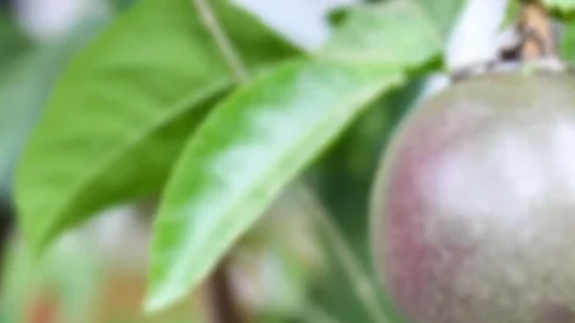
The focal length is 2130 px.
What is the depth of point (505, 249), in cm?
33.3
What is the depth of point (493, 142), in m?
0.333
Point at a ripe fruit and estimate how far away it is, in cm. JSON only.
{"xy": [522, 219], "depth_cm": 33.1}
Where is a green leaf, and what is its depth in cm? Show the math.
Position in the image: (251, 161)
Edge pixels: (146, 304), (346, 63)
Size in the image = √((346 - 146)² + (304 - 63)²) = 313 px
True size ≈ 5.2 cm
Distance from the camera = focal length × true size / size in the image = 2130 × 5.2 / 313 = 35.4 cm
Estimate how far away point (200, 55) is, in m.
0.401
